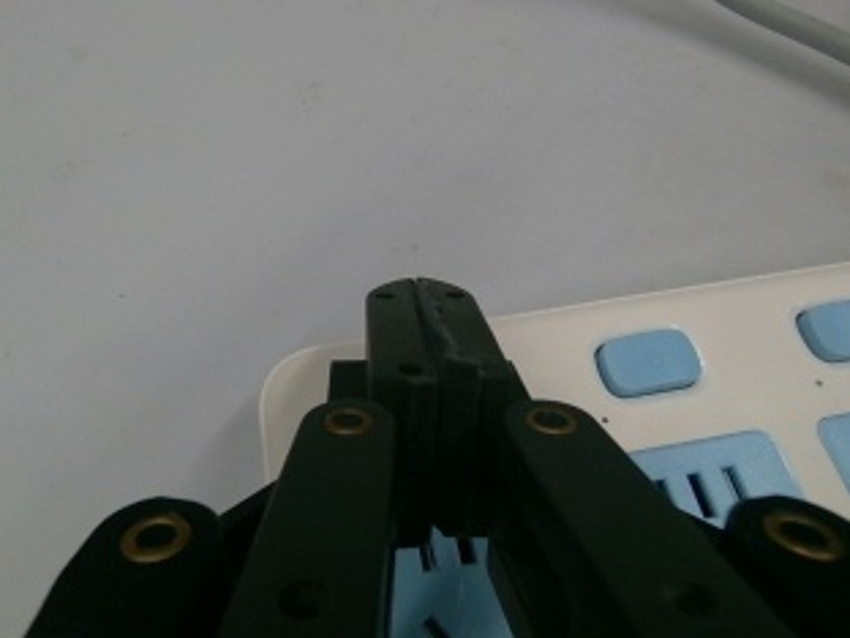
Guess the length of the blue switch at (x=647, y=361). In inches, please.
0.7 inches or so.
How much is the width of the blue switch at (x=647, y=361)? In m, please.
I'd put it at 0.012 metres.
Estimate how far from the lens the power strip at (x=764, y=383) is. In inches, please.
That's 4.3 inches.
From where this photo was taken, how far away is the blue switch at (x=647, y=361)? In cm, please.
It's 11.1 centimetres away.
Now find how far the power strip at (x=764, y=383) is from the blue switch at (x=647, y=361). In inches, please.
~0.9 inches
